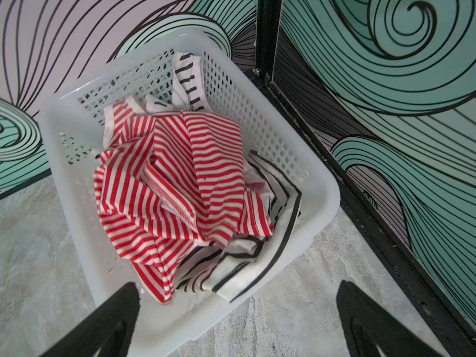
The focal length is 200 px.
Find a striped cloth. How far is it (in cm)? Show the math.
Location: (176, 201)
Opposite edges: (100, 219), (243, 160)
Size in the image = √((243 - 100)² + (219 - 160)²) = 155 px
True size ≈ 17.4 cm
Distance from the camera = focal length · true size / size in the image = 200 · 17.4 / 155 = 22.5 cm
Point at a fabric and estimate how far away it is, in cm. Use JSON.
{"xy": [226, 271], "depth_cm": 18.5}
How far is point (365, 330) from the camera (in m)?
0.064
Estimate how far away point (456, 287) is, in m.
0.280
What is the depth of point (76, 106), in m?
0.305
